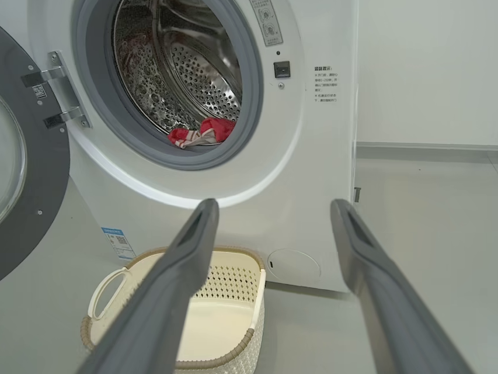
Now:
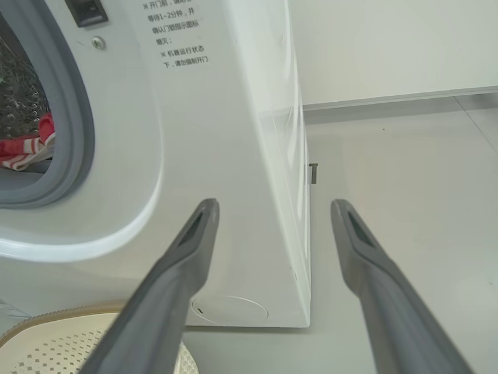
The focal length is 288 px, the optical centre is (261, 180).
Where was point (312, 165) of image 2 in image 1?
[356, 188]
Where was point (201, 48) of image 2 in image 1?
[334, 95]
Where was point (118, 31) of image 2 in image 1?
[293, 82]
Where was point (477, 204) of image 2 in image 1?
[491, 234]
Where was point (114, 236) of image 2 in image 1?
[237, 196]
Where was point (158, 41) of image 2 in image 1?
[316, 90]
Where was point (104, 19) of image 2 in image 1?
[288, 76]
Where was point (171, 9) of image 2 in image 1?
[326, 78]
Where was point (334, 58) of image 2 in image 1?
[385, 107]
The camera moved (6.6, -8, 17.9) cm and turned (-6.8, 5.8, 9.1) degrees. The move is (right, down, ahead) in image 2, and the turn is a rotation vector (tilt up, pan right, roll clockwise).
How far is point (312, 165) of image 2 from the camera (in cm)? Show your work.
Match in image 1: (356, 188)
Lens distortion: small
Corrected for the turn = (356, 188) rotated by (6.8, -5.8, -9.1) degrees = (323, 142)
Disparity in y = 142 - 165 = -23 px
Pixels from centre = 142 - 180 = -38 px
Depth = (focal length * move down - pixels from centre * move ahead) / disparity = (288 * (-8) - (-38) * 17.9) / (-23) = (-2304 - (-680.2)) / (-23) = -1623.8 / (-23) = 70.6 cm
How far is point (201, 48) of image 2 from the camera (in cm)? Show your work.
Match in image 1: (334, 95)
Lens distortion: small
Corrected for the turn = (334, 95) rotated by (6.8, -5.8, -9.1) degrees = (289, 50)
Disparity in x = 289 - 201 = 88 px
Pixels from centre = 289 - 261 = 28 px
Depth = (focal length * move right - pixels from centre * move ahead) / disparity = (288 * 6.6 - 28 * 17.9) / 88 = (1900.8 - 501.2) / 88 = 1399.6 / 88 = 15.9 cm
